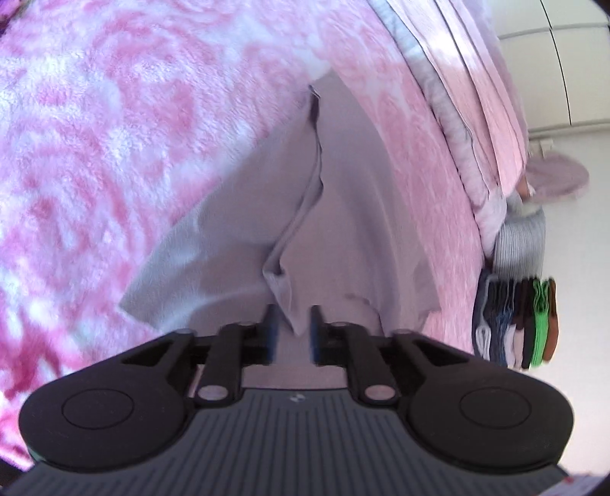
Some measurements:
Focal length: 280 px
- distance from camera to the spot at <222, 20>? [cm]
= 17.6
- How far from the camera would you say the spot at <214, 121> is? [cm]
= 17.0
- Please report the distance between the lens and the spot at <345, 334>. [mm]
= 96
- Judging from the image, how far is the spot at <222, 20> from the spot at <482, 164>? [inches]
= 30.0
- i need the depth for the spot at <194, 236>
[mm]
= 156
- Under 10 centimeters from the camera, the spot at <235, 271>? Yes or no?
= no
